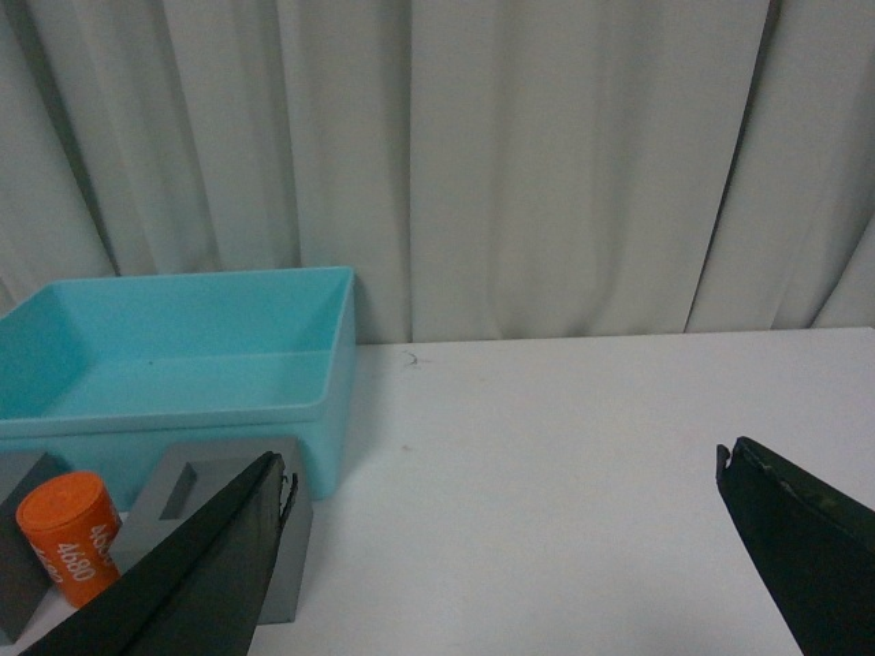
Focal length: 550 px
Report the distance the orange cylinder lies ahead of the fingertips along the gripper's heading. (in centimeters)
14.4

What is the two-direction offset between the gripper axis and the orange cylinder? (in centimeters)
22.6 to the left, 18.3 down

